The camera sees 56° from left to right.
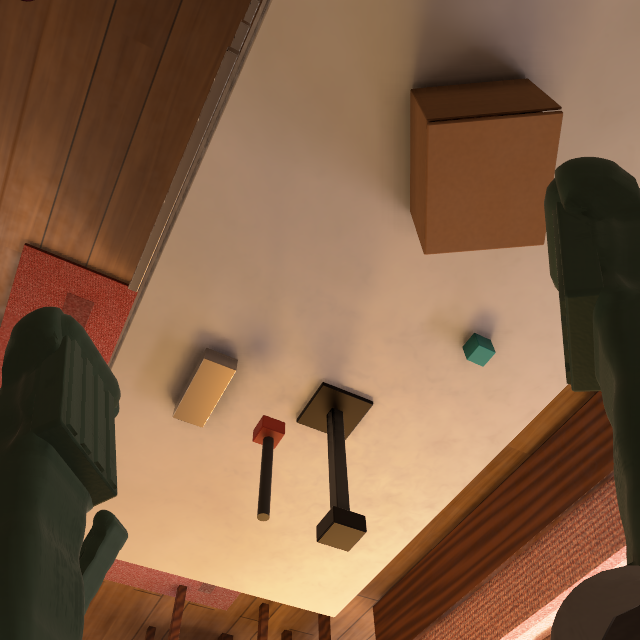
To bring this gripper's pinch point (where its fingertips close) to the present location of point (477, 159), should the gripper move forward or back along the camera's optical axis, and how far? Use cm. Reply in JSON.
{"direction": "forward", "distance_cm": 46.7}

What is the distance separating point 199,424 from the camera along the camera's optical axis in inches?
36.67

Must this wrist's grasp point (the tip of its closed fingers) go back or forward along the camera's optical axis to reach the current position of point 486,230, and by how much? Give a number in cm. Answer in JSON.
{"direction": "forward", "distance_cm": 51.3}

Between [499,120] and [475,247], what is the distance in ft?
0.45

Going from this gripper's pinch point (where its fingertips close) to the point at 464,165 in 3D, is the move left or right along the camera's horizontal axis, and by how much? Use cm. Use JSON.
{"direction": "right", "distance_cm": 14.6}

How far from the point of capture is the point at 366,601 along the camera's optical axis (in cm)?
282.4

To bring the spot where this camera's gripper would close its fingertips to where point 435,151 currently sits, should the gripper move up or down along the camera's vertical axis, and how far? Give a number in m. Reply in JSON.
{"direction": "up", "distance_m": 0.159}

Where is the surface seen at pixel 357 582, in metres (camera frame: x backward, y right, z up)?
(-1.231, 0.076, -0.532)

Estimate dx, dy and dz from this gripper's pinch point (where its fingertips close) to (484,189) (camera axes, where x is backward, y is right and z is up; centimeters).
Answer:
(-48.6, 17.0, 12.7)

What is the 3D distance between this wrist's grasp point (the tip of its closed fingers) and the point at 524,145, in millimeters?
529

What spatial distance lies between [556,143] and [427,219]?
5.64 inches

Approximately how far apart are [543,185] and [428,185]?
118mm

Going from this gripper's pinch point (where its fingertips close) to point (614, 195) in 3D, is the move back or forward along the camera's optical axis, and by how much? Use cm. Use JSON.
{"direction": "back", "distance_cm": 2.7}

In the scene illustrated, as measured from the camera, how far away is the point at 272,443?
85.0 cm

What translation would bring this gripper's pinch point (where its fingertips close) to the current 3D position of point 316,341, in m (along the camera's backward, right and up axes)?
(-0.740, -0.003, -0.038)

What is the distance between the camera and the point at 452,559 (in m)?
2.37

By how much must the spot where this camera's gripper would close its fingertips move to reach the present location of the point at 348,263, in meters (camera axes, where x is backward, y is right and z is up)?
(-0.666, 0.039, 0.068)

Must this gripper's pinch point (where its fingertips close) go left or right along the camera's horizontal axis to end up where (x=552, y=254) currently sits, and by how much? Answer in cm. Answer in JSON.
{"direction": "right", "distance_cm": 4.9}

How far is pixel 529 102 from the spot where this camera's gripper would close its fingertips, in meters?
0.55

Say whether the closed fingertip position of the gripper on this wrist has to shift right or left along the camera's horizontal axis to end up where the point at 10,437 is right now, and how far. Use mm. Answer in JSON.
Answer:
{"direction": "left", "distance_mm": 53}
